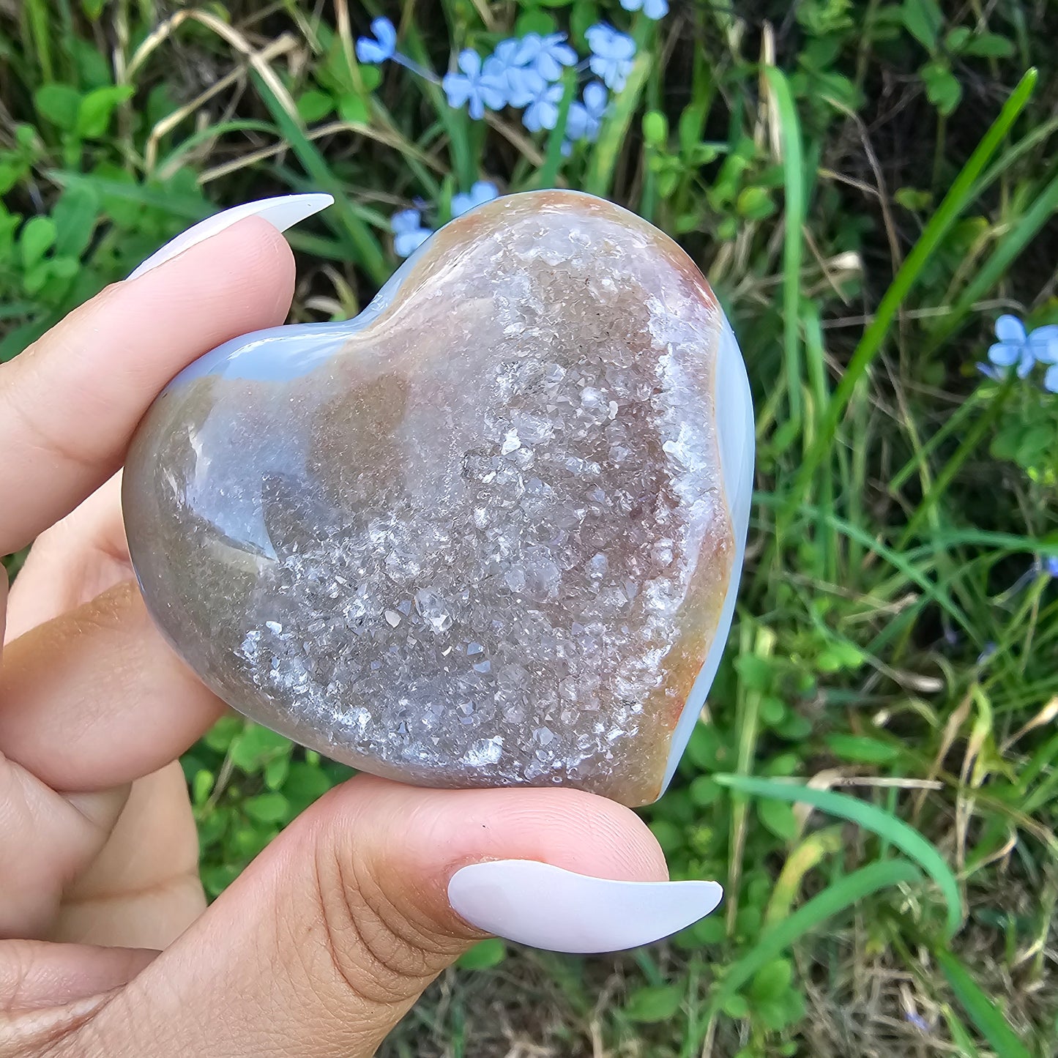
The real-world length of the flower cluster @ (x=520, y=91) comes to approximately 115 millimeters.
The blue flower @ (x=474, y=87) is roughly 21 millimeters across.
